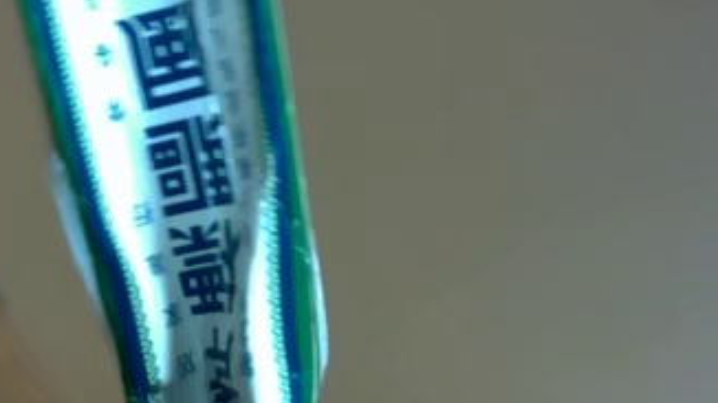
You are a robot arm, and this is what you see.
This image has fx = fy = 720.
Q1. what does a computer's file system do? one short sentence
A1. it organizes how files are stored and found on a drive.

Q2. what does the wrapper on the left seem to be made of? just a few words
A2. shiny plastic or foil

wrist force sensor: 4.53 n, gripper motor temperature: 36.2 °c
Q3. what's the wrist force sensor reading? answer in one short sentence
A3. the wrist force sensor reads 4.53 n.

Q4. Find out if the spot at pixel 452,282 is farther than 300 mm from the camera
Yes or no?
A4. yes

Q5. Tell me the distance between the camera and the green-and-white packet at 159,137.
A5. I'd say 67 mm.

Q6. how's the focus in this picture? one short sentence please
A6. the picture is rather blurry, so the edges and small print look soft.

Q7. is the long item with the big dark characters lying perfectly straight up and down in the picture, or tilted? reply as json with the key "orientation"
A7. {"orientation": "tilted"}

